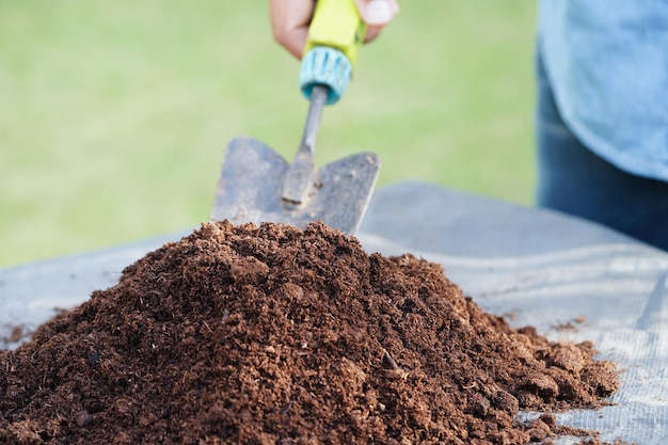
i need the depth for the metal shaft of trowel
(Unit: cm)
Roughly 67.6 cm.
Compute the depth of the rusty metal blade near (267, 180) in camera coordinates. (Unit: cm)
Roughly 67.0 cm.
